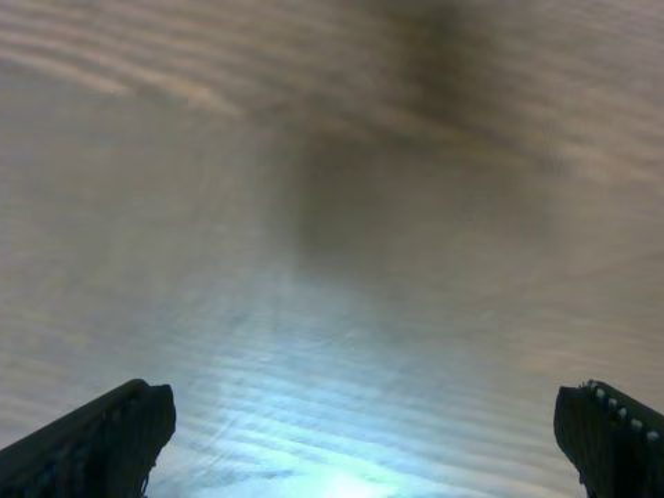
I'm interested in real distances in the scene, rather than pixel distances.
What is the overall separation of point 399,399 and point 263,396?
0.071m

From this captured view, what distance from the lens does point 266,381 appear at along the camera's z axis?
9.40 inches

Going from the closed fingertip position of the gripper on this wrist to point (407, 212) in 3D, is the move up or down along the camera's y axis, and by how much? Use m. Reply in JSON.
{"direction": "up", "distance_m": 0.054}

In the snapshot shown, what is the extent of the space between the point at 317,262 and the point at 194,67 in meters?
0.124

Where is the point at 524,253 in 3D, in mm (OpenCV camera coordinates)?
(106, 3, 238)

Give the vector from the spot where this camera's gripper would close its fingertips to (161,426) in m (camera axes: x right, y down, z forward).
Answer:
(-0.046, 0.007, 0.012)

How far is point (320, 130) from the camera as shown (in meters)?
0.244

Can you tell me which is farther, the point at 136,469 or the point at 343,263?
the point at 343,263

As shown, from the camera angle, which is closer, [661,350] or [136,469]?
[136,469]

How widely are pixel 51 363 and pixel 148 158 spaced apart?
117mm

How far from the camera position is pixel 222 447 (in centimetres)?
23.8

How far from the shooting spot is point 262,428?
0.781 feet

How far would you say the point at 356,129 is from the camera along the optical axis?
24.3 cm

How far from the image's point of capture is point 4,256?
24.5 cm

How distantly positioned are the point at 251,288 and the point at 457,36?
0.178 meters

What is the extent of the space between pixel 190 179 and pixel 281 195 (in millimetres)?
49

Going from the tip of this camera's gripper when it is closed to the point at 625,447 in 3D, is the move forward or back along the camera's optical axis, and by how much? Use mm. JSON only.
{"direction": "back", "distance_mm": 18}

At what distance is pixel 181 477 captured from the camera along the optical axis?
238 mm

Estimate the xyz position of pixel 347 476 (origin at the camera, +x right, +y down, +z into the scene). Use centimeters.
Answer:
(0.9, 12.0, 23.6)

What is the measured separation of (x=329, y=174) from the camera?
24.2 cm

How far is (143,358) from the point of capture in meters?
0.241

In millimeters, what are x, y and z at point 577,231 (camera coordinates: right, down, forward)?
(136, -10, 237)

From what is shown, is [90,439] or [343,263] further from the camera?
[343,263]

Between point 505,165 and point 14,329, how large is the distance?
273 mm

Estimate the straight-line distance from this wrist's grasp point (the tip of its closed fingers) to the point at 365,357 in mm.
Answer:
145
